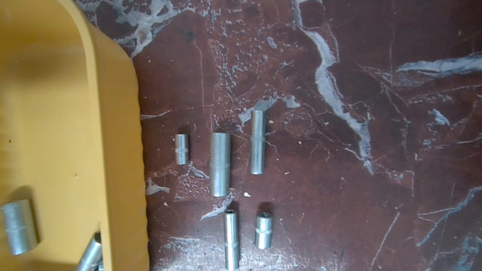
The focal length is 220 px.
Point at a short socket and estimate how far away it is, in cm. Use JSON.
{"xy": [15, 211], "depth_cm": 20.6}
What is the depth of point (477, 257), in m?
0.168
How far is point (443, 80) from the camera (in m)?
0.161
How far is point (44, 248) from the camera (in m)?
0.223
